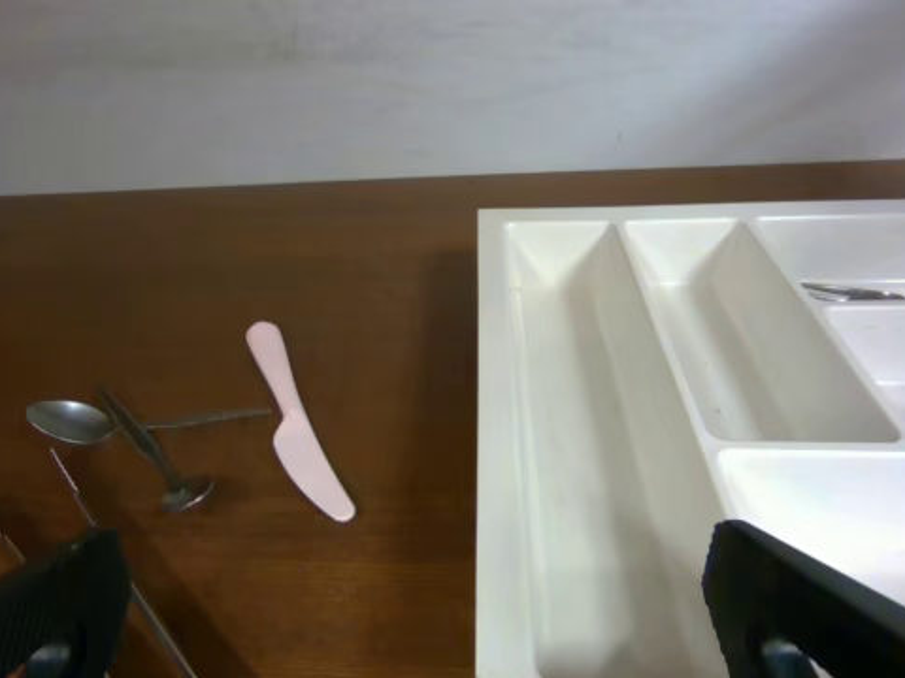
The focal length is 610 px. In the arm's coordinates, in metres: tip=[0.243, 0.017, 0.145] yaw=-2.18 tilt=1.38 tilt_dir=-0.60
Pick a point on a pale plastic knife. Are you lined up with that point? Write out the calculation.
Pale plastic knife: at (295, 441)
Spot straight below the gripper: below the picture
Gap right in the picture ≈ -0.077 m
Gap up in the picture ≈ 0.173 m
Picture right, in the arm's axes = (cos(yaw), sin(yaw)) = (cos(-2.18), sin(-2.18)) = (-0.572, -0.820)
Picture up, in the arm's axes = (-sin(yaw), cos(yaw)) = (0.820, -0.572)
Move = gap right × picture right + gap up × picture up = -0.077 × (-0.572, -0.820) + 0.173 × (0.820, -0.572) = (0.186, -0.036) m
Target = tip + move = (0.243, 0.017) + (0.186, -0.036) = (0.429, -0.019) m
Length of the move = √(0.186² + (-0.036)²) = 0.189 m
Lined up (within 0.02 m)? 0.189 ≥ 0.02, so no
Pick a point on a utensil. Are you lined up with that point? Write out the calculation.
Utensil: at (185, 492)
Spot straight below the gripper: below the picture
Gap right in the picture ≈ -0.126 m
Gap up in the picture ≈ 0.140 m
Picture right, in the arm's axes = (cos(yaw), sin(yaw)) = (cos(-2.18), sin(-2.18)) = (-0.572, -0.820)
Picture up, in the arm's axes = (-sin(yaw), cos(yaw)) = (0.820, -0.572)
Move = gap right × picture right + gap up × picture up = -0.126 × (-0.572, -0.820) + 0.140 × (0.820, -0.572) = (0.187, 0.023) m
Target = tip + move = (0.243, 0.017) + (0.187, 0.023) = (0.430, 0.040) m
Length of the move = √(0.187² + 0.023²) = 0.188 m
Lined up (within 0.02 m)? 0.188 ≥ 0.02, so no
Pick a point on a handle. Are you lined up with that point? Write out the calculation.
Handle: at (264, 339)
Spot straight below the gripper: below the picture
Gap right in the picture ≈ -0.112 m
Gap up in the picture ≈ 0.266 m
Picture right, in the arm's axes = (cos(yaw), sin(yaw)) = (cos(-2.18), sin(-2.18)) = (-0.572, -0.820)
Picture up, in the arm's axes = (-sin(yaw), cos(yaw)) = (0.820, -0.572)
Move = gap right × picture right + gap up × picture up = -0.112 × (-0.572, -0.820) + 0.266 × (0.820, -0.572) = (0.282, -0.060) m
Target = tip + move = (0.243, 0.017) + (0.282, -0.060) = (0.525, -0.043) m
Length of the move = √(0.282² + (-0.060)²) = 0.288 m
Lined up (within 0.02 m)? 0.288 ≥ 0.02, so no
